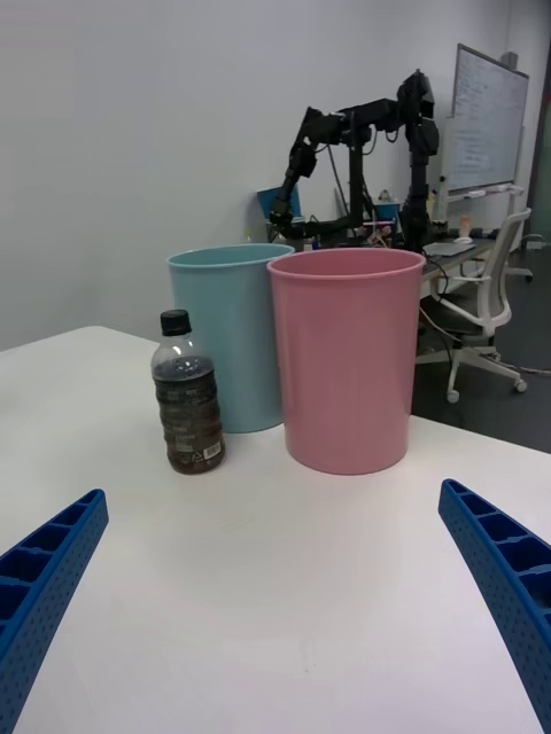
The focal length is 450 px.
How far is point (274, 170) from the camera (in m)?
2.217
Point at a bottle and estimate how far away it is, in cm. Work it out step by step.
Pixel: (188, 392)
Endpoints: (171, 310), (202, 473)
Span in pixels = √((202 − 171)² + (473 − 310)²) = 166 px
Real span ≈ 18.7 cm
Depth = focal length × real span / span in pixels = 450 × 18.7 / 166 = 50.7 cm
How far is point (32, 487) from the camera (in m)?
0.512
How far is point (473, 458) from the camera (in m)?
0.510
